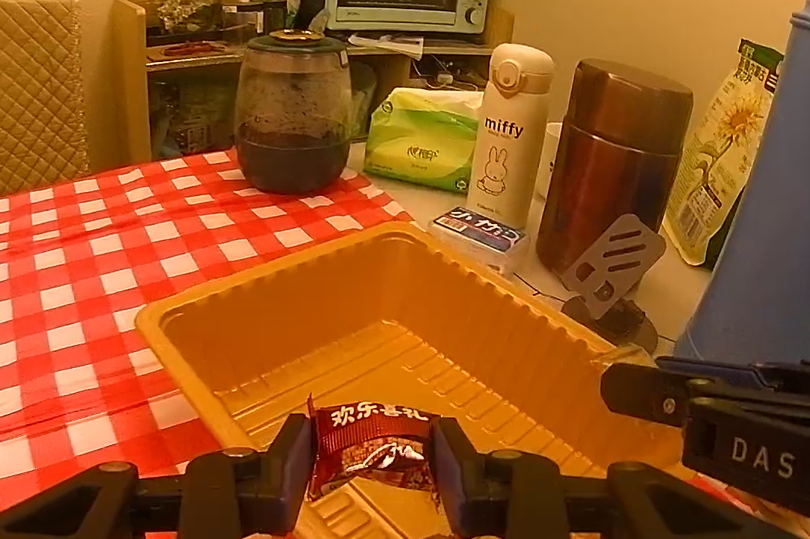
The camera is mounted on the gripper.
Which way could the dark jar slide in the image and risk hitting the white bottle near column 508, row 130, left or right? right
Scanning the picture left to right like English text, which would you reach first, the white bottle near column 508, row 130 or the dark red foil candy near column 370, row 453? the dark red foil candy
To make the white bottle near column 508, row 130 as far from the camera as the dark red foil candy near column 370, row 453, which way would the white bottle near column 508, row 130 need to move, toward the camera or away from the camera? toward the camera
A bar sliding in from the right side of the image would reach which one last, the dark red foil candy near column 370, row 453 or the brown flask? the dark red foil candy
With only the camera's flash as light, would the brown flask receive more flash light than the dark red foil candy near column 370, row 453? no
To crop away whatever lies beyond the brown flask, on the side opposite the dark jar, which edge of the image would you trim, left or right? right
